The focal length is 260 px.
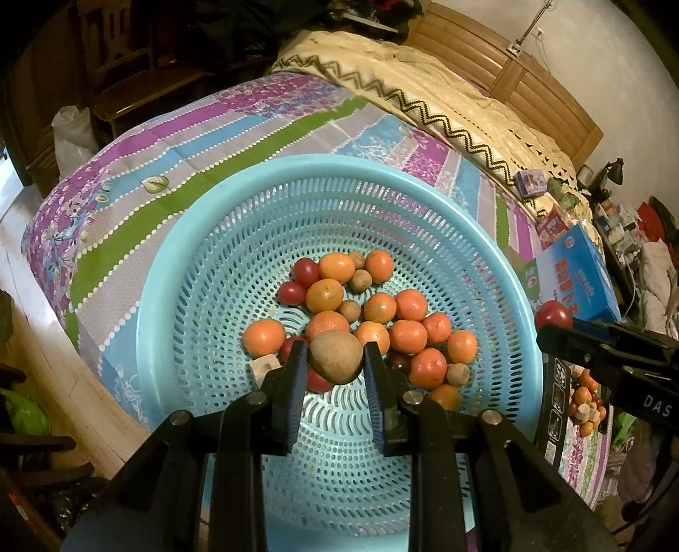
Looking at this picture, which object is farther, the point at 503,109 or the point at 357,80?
the point at 503,109

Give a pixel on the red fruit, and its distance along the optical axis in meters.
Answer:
(553, 313), 0.122 meters

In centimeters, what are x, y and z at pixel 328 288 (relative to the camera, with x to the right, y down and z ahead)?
(-1.1, 0.5, 25.9)

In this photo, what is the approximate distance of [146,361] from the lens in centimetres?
10.8

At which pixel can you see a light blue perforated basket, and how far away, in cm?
[204,272], 17.7 cm

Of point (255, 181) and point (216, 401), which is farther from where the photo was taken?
point (255, 181)

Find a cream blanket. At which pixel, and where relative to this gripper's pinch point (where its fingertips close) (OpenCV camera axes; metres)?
[425,85], offset (0.307, -0.740, 0.566)

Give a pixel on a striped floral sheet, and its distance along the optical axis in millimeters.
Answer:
(140, 212), 245 millimeters

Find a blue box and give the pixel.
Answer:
[577, 280]

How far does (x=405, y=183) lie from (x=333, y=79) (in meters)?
0.601

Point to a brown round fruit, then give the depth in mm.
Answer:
(335, 357), 107 mm

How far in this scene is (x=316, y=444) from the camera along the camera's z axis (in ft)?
0.681

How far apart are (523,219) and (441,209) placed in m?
0.526

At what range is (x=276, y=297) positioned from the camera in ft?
0.871

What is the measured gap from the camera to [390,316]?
0.273 m

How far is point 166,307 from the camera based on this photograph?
131 millimetres

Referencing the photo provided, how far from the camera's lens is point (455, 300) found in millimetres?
299

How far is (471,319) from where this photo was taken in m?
0.284

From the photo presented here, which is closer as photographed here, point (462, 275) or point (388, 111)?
point (462, 275)

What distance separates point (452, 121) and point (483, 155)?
133 millimetres

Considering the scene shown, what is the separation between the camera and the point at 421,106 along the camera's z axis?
0.585m

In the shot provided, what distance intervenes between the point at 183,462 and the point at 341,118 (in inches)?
23.53

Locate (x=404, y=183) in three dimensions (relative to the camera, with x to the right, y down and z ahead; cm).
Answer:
(7.1, -10.9, 26.4)
